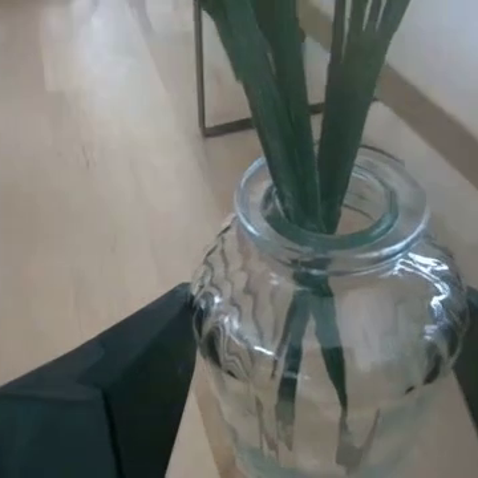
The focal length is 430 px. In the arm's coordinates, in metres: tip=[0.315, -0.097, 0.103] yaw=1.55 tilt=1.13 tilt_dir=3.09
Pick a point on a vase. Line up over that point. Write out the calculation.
Vase: pixel (332, 319)
Where the gripper would land: (318, 310)
Offset right in the picture ≈ -0.002 m
Offset up in the picture ≈ -0.015 m
Picture right, in the arm's axes = (cos(yaw), sin(yaw)) = (cos(1.55), sin(1.55)) = (0.021, 1.000)
Picture up, in the arm's axes = (-sin(yaw), cos(yaw)) = (-1.000, 0.021)
Move = offset right × picture right + offset up × picture up = -0.002 × (0.021, 1.000) + (-0.015) × (-1.000, 0.021) = (0.015, -0.002) m
Target = tip + move = (0.315, -0.097) + (0.015, -0.002) = (0.330, -0.099) m
Length of the move = √(0.015² + (-0.002)²) = 0.015 m
Lined up already (within 0.02 m)? 0.015 < 0.02, so yes
